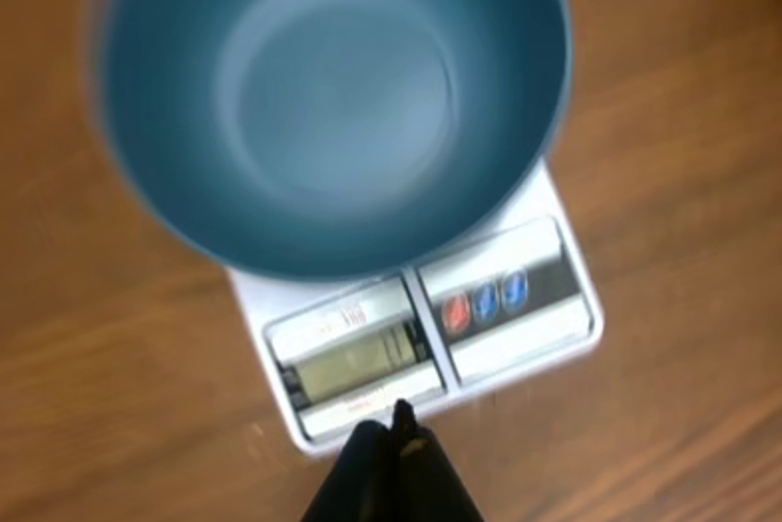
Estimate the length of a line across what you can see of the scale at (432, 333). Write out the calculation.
Actual size ≈ 15.1 cm
Edges: (263, 368), (578, 250)
Apparent size = √((578 - 263)² + (368 - 250)²) = 336 px
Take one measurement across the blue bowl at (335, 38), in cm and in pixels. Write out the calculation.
Actual size ≈ 16.4 cm
Edges: (96, 72), (570, 72)
Apparent size = 570 - 96 = 474 px
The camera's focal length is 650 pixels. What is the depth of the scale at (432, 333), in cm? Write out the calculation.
Distance = focal length · actual size / apparent size = 650 · 15.1 / 336 = 29.2 cm
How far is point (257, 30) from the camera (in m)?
0.285
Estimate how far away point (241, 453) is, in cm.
30.2
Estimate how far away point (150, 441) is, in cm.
30.3
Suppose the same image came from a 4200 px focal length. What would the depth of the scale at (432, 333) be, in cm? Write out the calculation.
Distance = focal length · actual size / apparent size = 4200 · 15.1 / 336 = 188.8 cm
